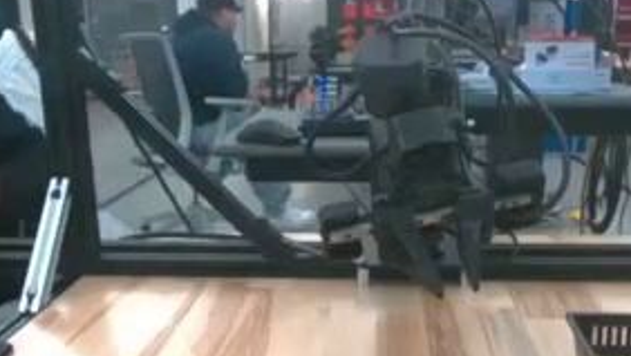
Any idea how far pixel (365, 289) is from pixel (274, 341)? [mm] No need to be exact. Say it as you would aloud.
One hundred fifty-five millimetres.
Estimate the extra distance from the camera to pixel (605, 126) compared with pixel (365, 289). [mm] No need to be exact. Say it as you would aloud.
Four hundred fifty-eight millimetres.
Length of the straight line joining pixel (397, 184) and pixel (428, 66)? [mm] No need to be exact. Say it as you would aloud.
One hundred five millimetres.
